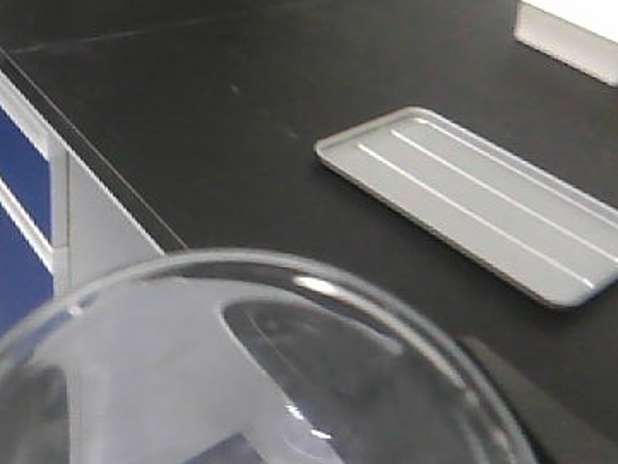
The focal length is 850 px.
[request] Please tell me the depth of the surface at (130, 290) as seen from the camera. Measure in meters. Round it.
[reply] 0.12 meters
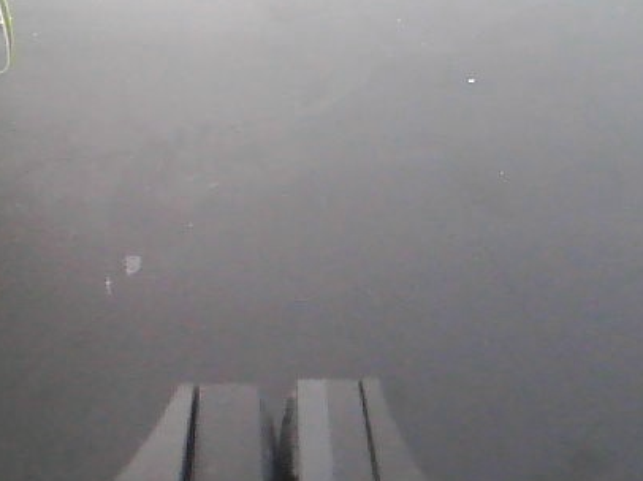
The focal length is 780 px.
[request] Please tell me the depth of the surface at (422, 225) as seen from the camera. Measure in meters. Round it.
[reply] 0.40 meters
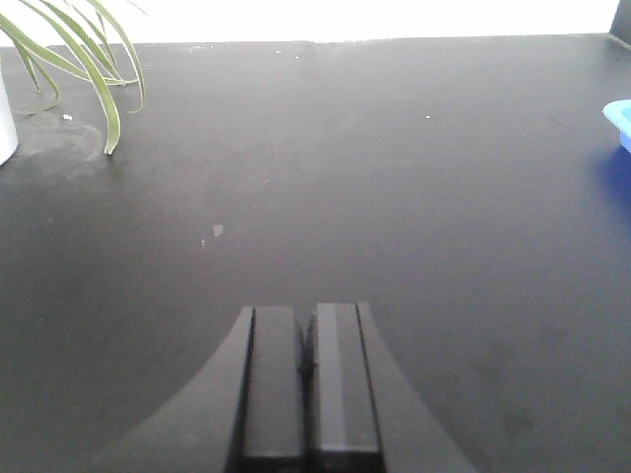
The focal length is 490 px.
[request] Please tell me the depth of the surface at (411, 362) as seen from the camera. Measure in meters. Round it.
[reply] 0.27 meters
